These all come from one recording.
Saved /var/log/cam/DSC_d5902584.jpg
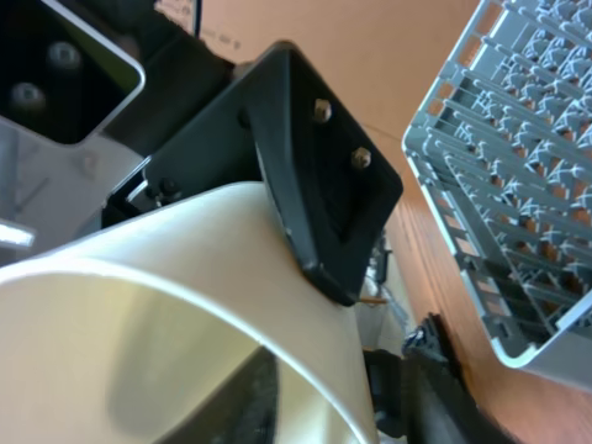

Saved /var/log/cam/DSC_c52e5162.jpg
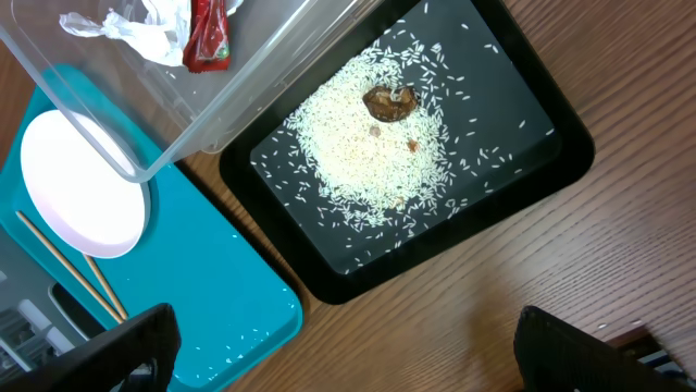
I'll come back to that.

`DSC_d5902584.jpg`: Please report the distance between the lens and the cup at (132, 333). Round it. Approx. 11 cm
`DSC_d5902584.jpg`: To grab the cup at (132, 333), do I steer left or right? Left
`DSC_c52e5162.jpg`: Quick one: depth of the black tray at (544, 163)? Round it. Approx. 29 cm
